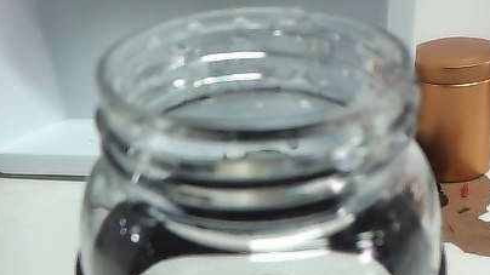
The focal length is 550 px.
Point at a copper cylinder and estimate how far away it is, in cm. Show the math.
Position in the image: (457, 68)
Edge pixels: (459, 38), (459, 179)
Size in the image = 179 - 38 = 141 px
Real size ≈ 7.5 cm
Depth = focal length * real size / size in the image = 550 * 7.5 / 141 = 29.3 cm
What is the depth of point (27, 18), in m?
0.32
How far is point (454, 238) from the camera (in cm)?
25.4
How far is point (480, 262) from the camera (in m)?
0.24
